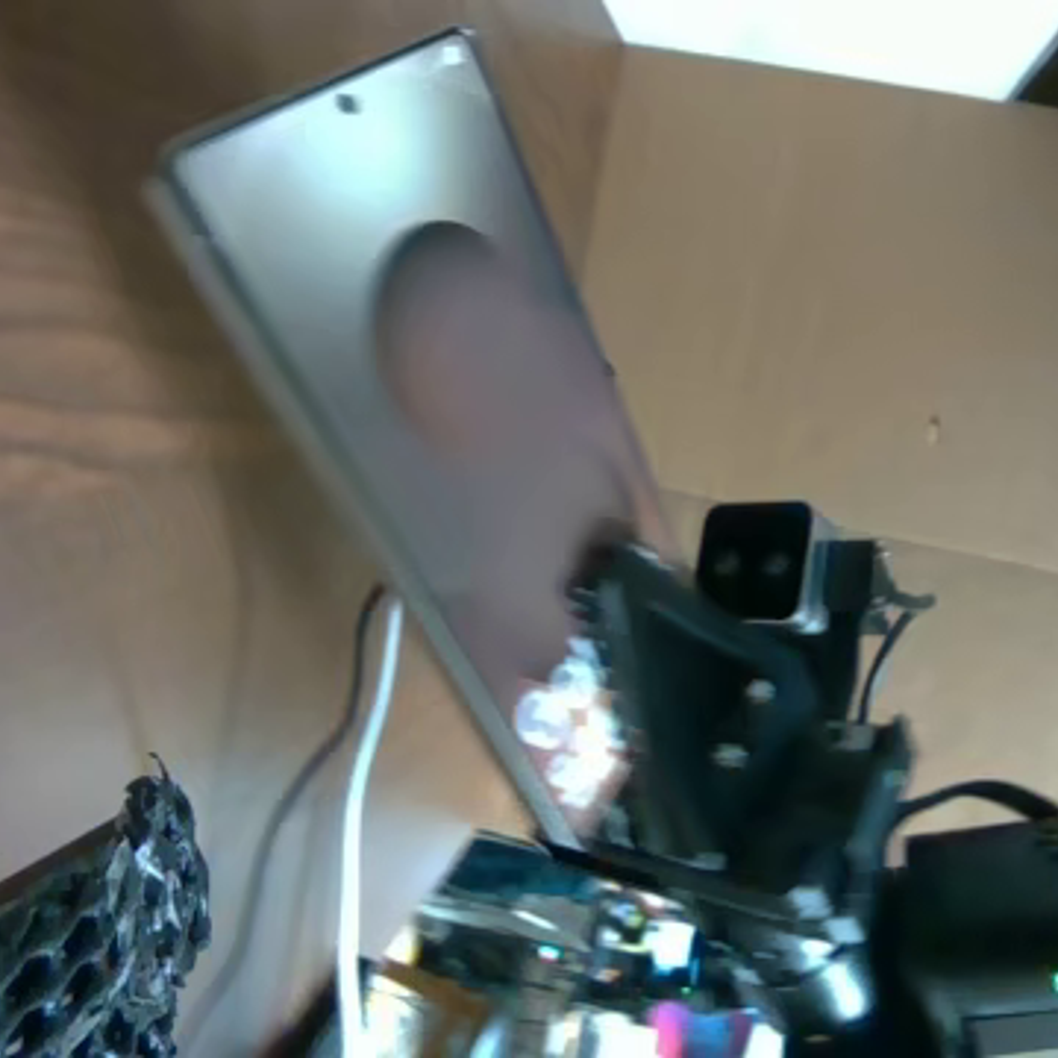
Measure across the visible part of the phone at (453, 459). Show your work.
Actual size ≈ 17.0 cm
Edges: (300, 91), (600, 813)
Apparent size = √((600 - 300)² + (813 - 91)²) = 782 px
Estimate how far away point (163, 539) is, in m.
0.36
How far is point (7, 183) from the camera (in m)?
0.26
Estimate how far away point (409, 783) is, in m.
0.72
